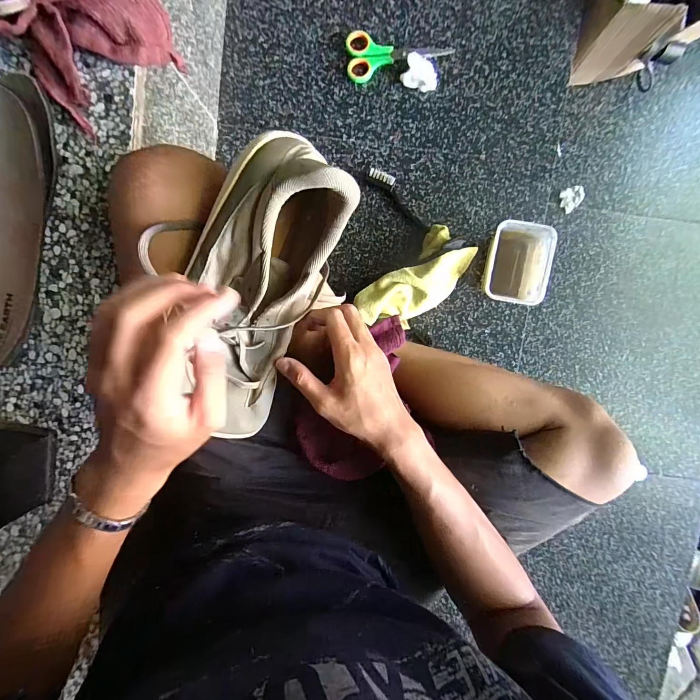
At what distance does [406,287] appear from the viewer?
47.4cm

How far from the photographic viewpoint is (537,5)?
0.49m

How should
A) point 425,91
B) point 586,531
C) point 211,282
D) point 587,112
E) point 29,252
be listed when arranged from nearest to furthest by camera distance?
point 211,282 → point 29,252 → point 425,91 → point 587,112 → point 586,531

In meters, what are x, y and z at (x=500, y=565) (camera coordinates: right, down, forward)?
(0.156, 0.224, 0.360)

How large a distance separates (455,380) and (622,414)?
0.50m

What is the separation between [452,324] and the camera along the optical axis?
536 millimetres

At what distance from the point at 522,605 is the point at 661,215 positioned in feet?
2.40

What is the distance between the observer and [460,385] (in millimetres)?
429

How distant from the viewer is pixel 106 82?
0.34 metres

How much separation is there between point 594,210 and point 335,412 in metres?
0.67

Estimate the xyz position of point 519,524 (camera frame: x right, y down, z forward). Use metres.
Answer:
(0.198, 0.204, 0.405)

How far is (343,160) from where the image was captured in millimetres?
514

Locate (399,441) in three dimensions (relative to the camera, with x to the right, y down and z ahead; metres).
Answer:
(0.048, 0.088, 0.335)

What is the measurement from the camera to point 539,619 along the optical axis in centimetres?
34.8

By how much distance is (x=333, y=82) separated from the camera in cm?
50.3

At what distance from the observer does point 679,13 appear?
0.44 m

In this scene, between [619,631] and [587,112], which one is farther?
[619,631]

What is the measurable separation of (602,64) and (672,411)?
2.126 feet

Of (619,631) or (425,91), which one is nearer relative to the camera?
(425,91)

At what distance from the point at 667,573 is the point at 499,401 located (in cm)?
70.2

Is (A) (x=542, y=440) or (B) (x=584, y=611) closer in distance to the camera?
(A) (x=542, y=440)

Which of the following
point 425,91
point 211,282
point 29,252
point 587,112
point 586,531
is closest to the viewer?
point 211,282

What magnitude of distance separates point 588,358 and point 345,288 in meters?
0.52
